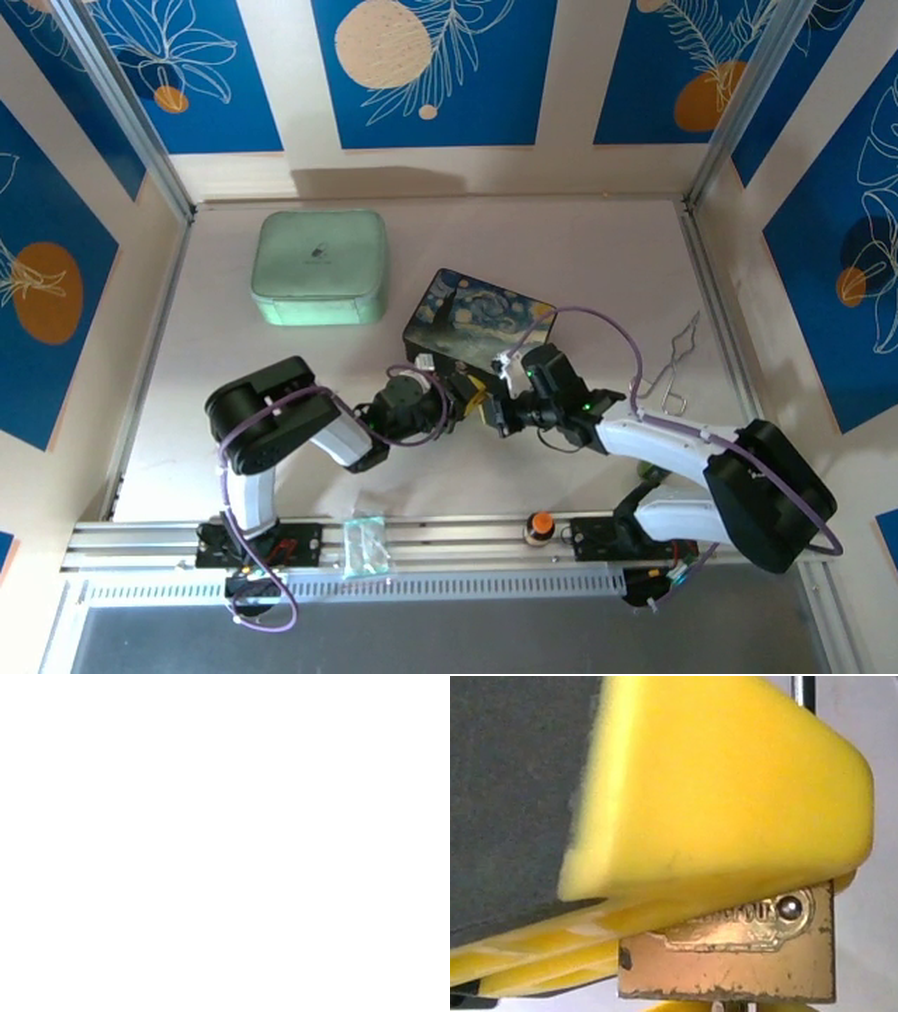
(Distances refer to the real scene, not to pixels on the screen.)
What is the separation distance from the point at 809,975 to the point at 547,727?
4.3 cm

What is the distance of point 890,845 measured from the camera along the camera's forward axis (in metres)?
0.133

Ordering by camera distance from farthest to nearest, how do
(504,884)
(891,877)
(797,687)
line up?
(891,877) → (797,687) → (504,884)

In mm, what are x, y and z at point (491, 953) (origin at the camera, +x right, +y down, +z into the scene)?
(-21, 13, 72)

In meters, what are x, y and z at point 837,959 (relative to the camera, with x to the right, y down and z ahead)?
(0.039, 0.027, 0.136)

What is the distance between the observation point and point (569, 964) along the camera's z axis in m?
0.089

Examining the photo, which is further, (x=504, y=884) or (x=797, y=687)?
(x=797, y=687)

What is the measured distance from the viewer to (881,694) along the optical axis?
0.457ft

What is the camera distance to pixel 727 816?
0.062 metres

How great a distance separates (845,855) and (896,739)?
0.079 metres

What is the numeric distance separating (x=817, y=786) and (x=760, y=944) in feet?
0.071

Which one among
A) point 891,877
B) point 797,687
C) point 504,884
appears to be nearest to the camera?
point 504,884

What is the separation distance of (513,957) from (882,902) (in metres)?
0.089

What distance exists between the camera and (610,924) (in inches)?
2.80

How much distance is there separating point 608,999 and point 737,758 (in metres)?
0.121

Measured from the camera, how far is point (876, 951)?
0.131 metres

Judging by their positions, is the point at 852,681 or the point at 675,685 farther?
the point at 852,681

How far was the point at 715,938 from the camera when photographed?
7.7 centimetres

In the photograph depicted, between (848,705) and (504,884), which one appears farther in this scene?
(848,705)

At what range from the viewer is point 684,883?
6.1cm

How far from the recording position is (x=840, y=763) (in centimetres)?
7.1

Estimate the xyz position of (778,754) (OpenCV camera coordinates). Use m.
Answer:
(0.012, -0.010, 0.066)
